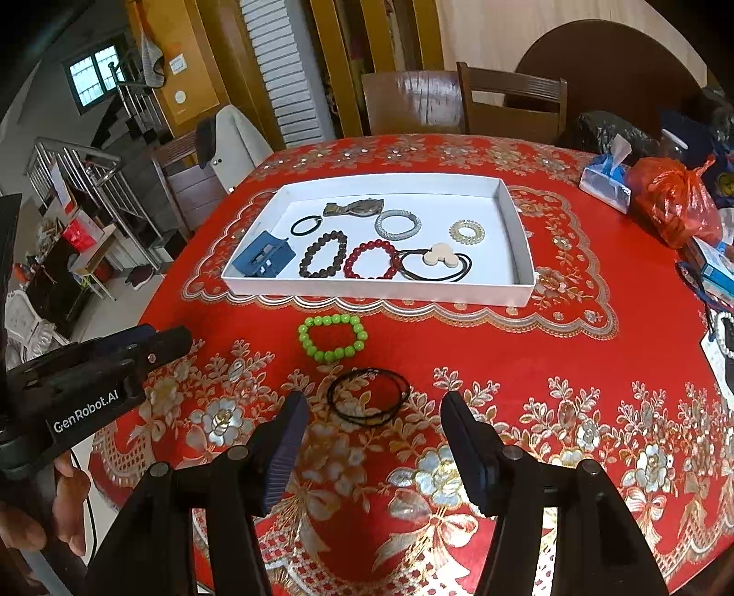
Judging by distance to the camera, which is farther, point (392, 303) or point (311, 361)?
point (392, 303)

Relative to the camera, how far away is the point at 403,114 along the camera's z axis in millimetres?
804

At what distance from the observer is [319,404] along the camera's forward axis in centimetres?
22.9

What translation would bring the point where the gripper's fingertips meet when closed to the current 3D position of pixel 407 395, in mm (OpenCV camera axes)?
(28, 20, 92)

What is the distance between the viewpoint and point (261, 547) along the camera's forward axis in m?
0.163

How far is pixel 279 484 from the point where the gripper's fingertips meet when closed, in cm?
6.2

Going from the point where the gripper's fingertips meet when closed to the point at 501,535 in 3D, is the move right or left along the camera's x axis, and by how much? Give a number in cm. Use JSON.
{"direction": "right", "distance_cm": 2.9}

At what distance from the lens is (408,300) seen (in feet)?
0.898

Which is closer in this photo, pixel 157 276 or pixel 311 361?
pixel 311 361

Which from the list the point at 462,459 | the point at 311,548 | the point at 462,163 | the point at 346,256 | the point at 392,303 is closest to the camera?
the point at 462,459

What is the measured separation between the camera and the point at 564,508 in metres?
0.057

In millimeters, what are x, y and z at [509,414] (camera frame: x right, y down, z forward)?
(110, 71, 197)

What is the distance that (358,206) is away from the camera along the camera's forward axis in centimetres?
35.6

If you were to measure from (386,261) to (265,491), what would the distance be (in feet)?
0.883

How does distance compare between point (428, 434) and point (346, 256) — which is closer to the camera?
point (428, 434)

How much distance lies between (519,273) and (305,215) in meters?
0.302

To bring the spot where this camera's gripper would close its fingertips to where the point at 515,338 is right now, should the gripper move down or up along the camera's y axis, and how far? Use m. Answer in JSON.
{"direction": "up", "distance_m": 0.025}

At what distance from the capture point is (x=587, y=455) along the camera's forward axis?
0.529 ft

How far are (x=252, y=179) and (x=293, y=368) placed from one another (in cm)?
49.9

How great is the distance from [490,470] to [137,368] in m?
0.134

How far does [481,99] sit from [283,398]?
0.991m

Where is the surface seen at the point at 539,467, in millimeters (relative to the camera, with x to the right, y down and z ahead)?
(51, 43, 66)

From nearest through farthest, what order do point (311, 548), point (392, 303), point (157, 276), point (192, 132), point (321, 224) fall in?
point (311, 548) < point (392, 303) < point (321, 224) < point (192, 132) < point (157, 276)

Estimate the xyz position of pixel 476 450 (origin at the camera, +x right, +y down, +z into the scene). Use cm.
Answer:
(3.4, 3.9, 7.9)

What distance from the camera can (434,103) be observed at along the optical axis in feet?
2.415

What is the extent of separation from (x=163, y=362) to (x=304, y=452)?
0.429 ft

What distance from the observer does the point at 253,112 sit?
84.5 centimetres
